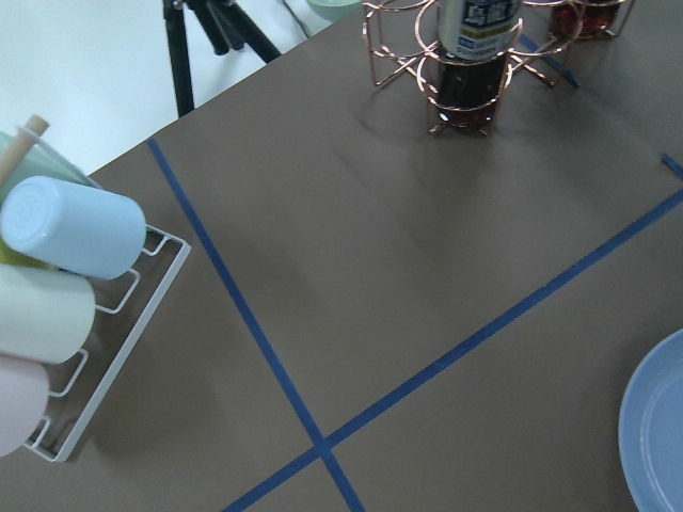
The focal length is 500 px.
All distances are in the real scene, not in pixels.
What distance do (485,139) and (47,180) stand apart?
390 millimetres

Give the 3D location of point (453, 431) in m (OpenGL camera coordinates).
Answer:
(0.090, -0.140, -0.402)

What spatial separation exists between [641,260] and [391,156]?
0.25 m

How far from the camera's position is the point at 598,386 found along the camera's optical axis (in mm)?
397

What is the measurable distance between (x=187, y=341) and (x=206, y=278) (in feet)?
0.21

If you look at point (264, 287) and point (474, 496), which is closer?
point (474, 496)

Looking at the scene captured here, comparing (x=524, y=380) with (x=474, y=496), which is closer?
(x=474, y=496)

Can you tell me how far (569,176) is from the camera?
469 mm

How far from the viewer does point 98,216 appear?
1.252 ft

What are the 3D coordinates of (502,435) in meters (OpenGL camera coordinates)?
(0.127, -0.141, -0.395)

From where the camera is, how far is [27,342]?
36.4 centimetres

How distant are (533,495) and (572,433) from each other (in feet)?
0.19

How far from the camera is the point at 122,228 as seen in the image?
39.7 cm

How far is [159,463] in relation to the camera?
431mm

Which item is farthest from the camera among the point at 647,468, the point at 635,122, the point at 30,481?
the point at 635,122

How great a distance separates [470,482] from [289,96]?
0.43m

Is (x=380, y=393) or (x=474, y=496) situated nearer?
(x=474, y=496)

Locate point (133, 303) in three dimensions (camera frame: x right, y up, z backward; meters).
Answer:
(-0.207, -0.044, -0.494)

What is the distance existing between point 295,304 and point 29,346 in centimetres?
21.3

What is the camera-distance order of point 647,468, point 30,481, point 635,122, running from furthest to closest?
point 635,122, point 30,481, point 647,468

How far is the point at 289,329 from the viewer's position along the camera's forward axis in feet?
1.50

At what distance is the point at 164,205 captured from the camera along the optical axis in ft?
1.75

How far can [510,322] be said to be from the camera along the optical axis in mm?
427
